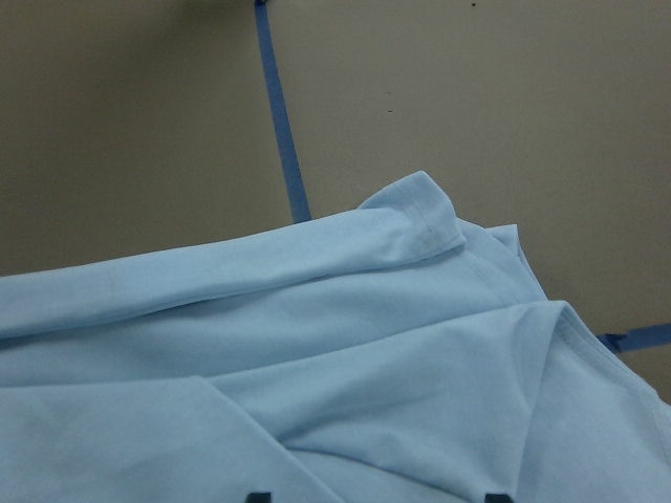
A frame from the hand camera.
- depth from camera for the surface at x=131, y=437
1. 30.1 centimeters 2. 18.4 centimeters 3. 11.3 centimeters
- 2
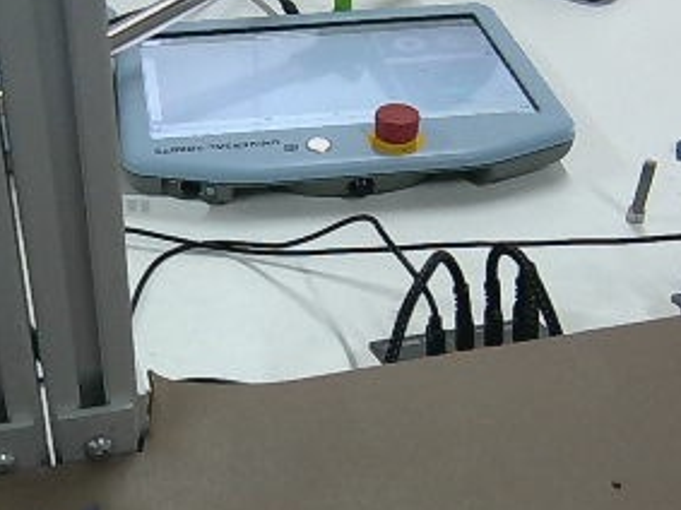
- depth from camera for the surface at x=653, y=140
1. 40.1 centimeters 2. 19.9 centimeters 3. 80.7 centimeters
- 3
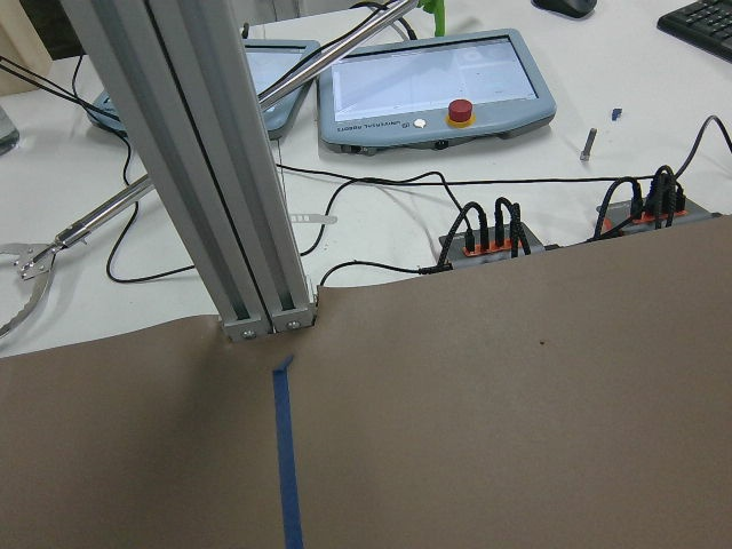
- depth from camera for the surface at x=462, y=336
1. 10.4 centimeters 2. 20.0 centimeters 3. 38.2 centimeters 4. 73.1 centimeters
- 3
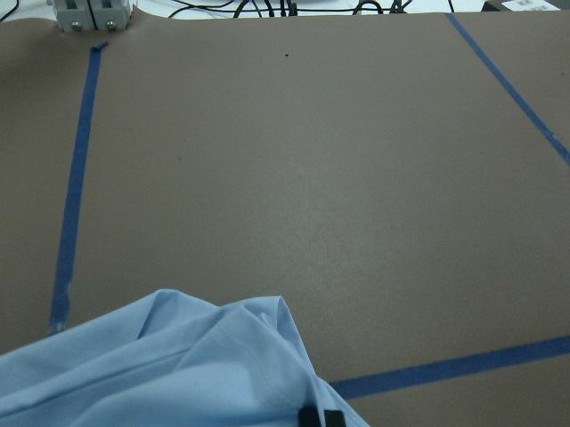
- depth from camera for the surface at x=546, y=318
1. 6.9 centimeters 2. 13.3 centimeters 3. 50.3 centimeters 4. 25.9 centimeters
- 4
